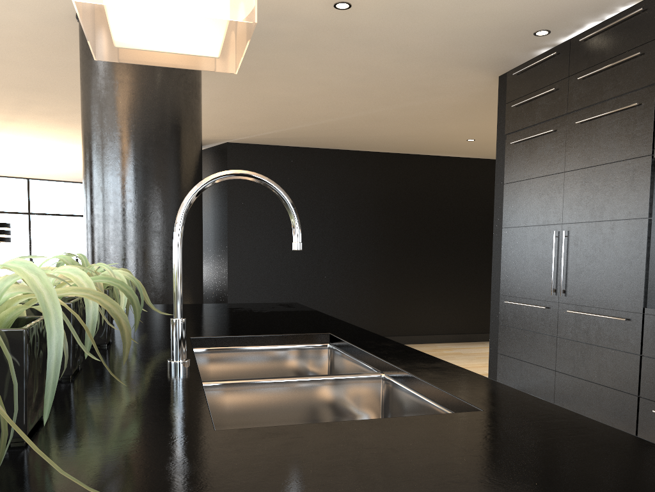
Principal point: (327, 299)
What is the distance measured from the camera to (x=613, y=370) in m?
3.36

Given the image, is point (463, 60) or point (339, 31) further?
point (463, 60)

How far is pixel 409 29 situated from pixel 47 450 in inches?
140

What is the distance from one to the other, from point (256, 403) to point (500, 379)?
363 centimetres

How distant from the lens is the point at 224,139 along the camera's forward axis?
23.5 ft

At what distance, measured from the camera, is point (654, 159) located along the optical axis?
3.08m

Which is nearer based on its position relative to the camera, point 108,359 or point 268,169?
point 108,359

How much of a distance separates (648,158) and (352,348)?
2474mm

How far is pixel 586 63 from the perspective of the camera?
11.6 ft

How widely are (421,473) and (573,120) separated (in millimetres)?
3632

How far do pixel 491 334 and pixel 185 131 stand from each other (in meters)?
2.84

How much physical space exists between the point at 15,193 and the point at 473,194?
347 inches

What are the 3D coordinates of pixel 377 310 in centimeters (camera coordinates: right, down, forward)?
(71, 15, 808)

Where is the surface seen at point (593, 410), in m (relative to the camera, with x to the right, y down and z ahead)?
(1.66, 0.69, 3.52)

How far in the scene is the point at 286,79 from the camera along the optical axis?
4.65 metres

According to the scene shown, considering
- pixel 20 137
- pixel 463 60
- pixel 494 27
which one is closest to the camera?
pixel 494 27

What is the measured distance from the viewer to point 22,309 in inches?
29.2

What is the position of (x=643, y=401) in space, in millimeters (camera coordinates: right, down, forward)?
(1761, 567, 3151)

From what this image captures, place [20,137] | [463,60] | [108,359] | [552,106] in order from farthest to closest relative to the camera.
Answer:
[20,137] > [463,60] > [552,106] > [108,359]

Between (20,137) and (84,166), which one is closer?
(84,166)

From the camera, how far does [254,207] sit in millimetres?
7492

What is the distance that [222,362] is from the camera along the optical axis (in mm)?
1665

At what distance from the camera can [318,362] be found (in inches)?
68.7
